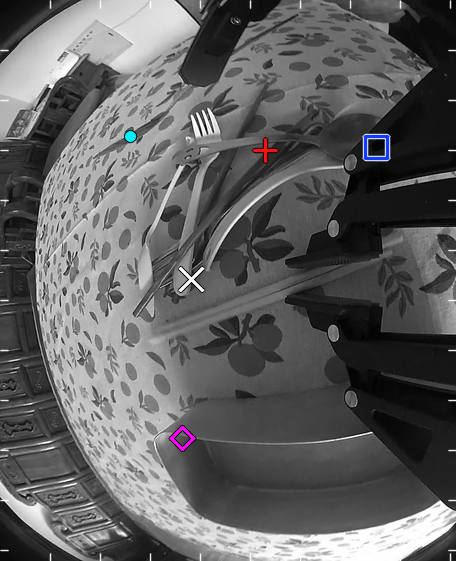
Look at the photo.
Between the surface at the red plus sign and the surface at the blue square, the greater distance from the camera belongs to the surface at the red plus sign.
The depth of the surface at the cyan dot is 0.203 metres.
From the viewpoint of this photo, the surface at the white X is 0.160 metres away.
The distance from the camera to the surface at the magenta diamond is 0.132 metres.
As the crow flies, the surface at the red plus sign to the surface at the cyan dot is 0.192 metres.
